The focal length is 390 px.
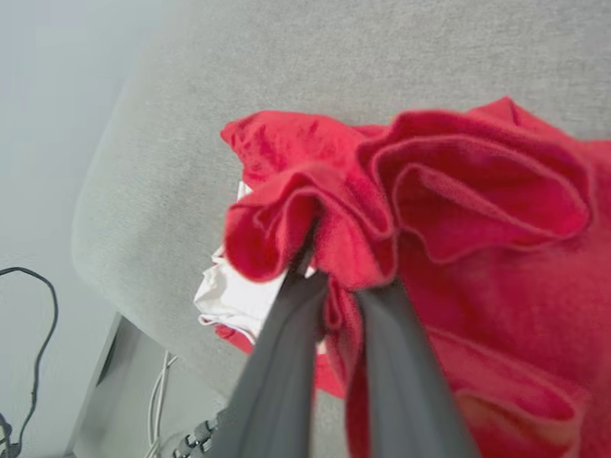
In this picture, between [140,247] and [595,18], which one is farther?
[140,247]

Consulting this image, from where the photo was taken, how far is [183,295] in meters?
0.337

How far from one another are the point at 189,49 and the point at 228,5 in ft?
0.224

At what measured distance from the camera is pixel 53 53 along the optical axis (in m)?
0.812

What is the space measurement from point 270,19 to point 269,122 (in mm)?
162

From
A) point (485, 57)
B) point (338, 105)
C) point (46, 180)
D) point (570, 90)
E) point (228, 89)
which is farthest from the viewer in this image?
point (46, 180)

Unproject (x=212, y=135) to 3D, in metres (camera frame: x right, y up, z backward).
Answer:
(-0.083, 0.085, -0.352)

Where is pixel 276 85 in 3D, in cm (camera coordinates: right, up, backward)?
(-2.3, 11.8, -31.2)

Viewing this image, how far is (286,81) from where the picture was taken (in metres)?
0.305

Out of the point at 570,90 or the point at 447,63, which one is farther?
the point at 447,63

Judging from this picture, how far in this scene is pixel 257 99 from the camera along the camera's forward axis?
323 mm

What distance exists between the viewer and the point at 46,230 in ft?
2.804

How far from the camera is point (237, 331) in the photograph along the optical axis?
264mm

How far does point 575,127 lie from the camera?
16.2 cm

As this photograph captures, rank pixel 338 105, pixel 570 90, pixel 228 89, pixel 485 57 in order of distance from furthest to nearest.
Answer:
pixel 228 89 > pixel 338 105 > pixel 485 57 > pixel 570 90

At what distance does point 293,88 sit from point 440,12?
4.73 inches

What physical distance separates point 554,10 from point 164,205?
342 mm

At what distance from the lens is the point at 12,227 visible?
82.4 cm

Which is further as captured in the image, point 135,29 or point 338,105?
point 135,29

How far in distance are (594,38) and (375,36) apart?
13.5cm

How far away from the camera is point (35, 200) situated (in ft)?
2.736

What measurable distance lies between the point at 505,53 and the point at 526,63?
0.045 ft

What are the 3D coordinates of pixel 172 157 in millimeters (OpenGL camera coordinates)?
(-131, 71, -389)
